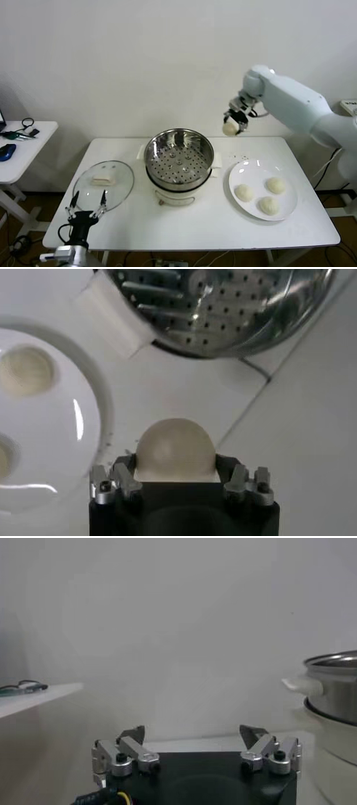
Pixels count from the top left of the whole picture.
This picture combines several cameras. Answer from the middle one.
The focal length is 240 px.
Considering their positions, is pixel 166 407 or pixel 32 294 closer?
pixel 32 294

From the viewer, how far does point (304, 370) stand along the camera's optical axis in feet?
1.94

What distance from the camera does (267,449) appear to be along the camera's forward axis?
0.60 meters

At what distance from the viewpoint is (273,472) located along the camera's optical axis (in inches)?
24.63

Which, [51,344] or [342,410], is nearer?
[51,344]

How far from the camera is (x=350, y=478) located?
715mm

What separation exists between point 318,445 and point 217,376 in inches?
14.22

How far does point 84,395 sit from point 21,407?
11.5cm

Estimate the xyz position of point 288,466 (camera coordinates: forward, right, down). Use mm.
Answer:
(636, 286, 166)

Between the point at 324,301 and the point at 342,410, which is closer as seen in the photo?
the point at 324,301

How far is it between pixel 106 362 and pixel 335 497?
0.74m

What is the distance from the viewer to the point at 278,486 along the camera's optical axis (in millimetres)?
641

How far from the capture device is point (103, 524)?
128 mm

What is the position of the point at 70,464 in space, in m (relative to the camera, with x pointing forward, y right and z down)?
(0.455, -0.214, 0.122)

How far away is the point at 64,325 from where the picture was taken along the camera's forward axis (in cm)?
41.3

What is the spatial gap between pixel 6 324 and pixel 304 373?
63.3cm

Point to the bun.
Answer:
[174, 450]

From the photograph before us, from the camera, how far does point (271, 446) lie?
606 millimetres
